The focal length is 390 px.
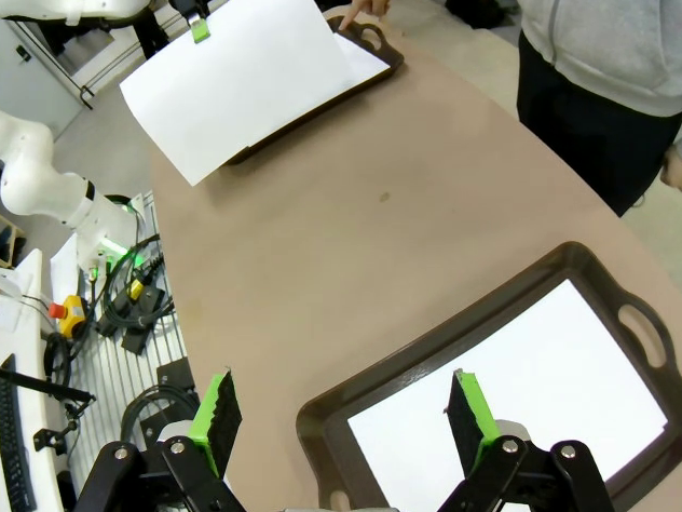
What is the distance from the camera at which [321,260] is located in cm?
51.9

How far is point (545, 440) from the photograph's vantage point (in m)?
0.331

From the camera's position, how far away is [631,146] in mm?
492

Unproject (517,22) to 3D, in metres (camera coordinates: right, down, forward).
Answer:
(1.078, -1.440, 1.916)

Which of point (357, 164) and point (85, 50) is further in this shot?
point (85, 50)

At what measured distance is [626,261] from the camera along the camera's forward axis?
38.5 cm

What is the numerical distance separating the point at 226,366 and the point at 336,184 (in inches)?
11.92

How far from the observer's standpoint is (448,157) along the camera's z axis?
53.2 cm

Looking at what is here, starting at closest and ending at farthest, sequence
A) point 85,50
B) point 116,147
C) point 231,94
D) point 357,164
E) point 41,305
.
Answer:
point 231,94 → point 357,164 → point 41,305 → point 116,147 → point 85,50

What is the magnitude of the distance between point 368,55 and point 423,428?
25.82 inches

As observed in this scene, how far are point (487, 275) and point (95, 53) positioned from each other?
431.6cm

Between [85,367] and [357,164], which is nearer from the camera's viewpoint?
[357,164]

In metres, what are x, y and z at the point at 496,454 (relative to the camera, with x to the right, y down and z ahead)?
(0.040, 0.050, 0.085)

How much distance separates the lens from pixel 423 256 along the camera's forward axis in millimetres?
476

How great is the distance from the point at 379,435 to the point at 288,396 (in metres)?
0.122

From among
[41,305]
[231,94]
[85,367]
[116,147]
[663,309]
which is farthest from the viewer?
[116,147]

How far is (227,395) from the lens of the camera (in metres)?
0.126

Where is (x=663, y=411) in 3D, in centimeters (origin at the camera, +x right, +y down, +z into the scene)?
(35.0, 16.6, 29.2)

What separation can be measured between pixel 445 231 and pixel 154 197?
552 mm

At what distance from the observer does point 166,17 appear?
3.168 m

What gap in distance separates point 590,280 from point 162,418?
0.716 meters

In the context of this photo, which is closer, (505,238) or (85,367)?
(505,238)

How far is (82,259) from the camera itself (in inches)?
31.23
